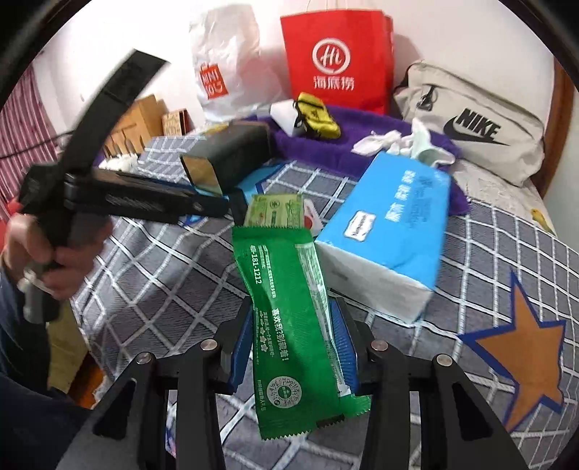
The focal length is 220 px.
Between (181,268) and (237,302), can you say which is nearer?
(237,302)

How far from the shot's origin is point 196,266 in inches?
8.32

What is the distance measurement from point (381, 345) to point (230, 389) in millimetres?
58

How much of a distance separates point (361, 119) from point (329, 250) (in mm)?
379

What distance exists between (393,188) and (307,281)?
0.114 m

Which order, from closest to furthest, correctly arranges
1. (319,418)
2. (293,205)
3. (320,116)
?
(319,418), (293,205), (320,116)

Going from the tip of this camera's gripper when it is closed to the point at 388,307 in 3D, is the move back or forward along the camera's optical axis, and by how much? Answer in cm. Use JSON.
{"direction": "forward", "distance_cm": 2.3}

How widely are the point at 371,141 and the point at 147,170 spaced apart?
46.2 cm

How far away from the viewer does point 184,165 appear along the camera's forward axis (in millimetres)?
287

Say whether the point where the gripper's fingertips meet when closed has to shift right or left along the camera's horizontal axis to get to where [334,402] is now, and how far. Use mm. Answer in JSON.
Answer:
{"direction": "right", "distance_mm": 17}

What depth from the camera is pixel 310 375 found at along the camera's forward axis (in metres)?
0.093

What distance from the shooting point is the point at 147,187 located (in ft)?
0.345

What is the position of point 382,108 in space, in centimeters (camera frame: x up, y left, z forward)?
(29.4, -18.8, 38.3)

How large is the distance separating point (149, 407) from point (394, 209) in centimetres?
18.1

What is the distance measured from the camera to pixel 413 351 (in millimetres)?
134

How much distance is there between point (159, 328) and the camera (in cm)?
17.3

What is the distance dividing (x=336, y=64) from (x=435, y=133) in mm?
248

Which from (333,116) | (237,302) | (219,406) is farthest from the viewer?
(333,116)

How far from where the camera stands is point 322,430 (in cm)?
10.1

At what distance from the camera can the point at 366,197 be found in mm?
170

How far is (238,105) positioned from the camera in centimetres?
45.5

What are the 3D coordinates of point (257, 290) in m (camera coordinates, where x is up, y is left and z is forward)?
(-0.024, 0.020, 0.117)

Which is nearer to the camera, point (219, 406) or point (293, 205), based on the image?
point (219, 406)

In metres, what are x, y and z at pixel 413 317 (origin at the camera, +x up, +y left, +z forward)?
(-0.053, -0.089, 0.144)

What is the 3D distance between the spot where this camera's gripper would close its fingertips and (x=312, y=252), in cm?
3.5

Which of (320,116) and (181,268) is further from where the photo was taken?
(320,116)

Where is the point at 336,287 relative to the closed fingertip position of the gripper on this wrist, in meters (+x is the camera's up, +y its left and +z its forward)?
(0.002, -0.033, 0.047)
